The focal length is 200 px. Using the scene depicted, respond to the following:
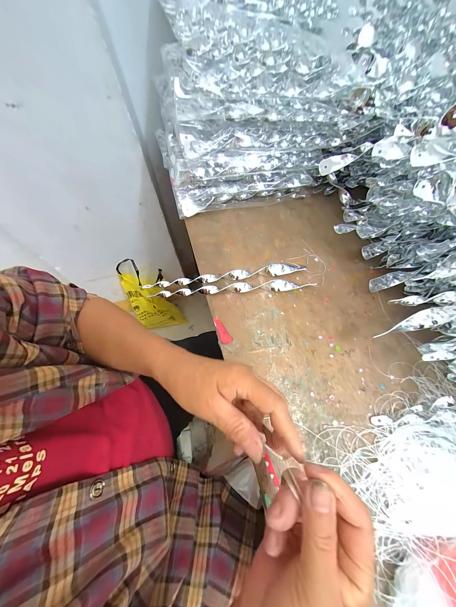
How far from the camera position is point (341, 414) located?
26.4cm

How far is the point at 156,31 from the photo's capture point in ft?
1.15

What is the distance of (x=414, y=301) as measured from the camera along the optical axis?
9.71 inches

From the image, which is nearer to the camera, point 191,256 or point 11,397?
point 11,397

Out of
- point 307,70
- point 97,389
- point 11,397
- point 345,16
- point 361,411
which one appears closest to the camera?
point 11,397

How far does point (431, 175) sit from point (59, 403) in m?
0.50

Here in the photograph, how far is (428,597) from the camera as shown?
0.18m

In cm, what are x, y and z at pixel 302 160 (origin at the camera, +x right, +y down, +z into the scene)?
(15.3, -29.3, 40.3)

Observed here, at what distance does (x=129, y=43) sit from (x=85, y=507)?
79.3 cm

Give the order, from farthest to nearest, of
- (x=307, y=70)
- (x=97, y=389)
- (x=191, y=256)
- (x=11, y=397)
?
(x=191, y=256) > (x=307, y=70) > (x=97, y=389) > (x=11, y=397)

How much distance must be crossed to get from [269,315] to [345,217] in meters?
0.28

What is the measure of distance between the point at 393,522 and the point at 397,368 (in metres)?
0.18

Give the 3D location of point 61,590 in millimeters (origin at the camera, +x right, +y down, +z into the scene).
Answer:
(-123, 212, 146)

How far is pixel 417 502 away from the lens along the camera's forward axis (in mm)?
219

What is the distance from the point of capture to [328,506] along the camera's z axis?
5.08 inches

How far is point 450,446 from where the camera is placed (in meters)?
0.24

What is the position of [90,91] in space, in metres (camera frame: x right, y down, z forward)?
(-0.269, -0.417, 0.387)

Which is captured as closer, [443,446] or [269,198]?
[443,446]

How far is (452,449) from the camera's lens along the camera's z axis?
23.7 centimetres

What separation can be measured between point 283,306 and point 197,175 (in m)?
0.30

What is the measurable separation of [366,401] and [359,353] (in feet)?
0.22

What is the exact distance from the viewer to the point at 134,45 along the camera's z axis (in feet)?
1.39

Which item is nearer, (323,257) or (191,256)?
(323,257)
